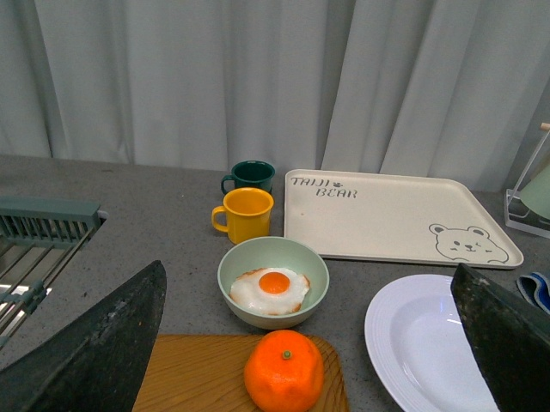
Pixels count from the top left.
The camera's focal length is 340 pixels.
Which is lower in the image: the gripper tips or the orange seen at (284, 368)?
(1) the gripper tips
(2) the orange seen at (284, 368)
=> 2
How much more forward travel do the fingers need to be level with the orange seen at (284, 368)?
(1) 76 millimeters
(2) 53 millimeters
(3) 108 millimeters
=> 3
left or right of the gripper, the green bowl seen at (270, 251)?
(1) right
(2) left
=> 2
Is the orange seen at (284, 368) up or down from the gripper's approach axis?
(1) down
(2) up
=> 1
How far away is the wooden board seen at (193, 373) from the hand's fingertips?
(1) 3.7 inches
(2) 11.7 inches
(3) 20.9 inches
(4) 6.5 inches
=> 2
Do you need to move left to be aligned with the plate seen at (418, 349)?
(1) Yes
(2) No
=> 2
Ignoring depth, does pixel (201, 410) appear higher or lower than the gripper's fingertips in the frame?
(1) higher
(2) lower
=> 2
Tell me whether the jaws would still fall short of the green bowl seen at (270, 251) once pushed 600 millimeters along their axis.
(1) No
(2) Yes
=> 1
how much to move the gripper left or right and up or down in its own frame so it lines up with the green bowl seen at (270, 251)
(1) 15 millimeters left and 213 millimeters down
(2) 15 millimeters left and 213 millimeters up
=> 1
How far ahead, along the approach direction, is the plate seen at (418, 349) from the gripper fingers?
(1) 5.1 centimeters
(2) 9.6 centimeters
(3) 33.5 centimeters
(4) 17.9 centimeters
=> 4
